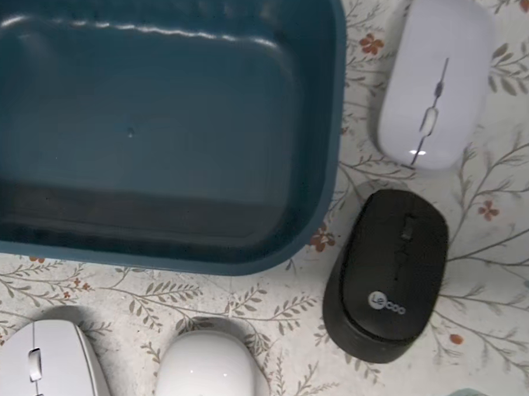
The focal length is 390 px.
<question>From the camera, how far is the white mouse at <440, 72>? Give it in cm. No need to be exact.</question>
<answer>24 cm</answer>
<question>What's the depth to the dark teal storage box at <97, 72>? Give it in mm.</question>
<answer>256 mm</answer>
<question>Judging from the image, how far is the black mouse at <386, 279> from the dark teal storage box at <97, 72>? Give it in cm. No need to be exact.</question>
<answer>22 cm</answer>
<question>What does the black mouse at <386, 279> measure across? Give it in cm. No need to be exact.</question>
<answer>6 cm</answer>
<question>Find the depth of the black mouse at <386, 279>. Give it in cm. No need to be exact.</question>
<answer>22 cm</answer>
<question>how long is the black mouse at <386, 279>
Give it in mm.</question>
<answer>98 mm</answer>
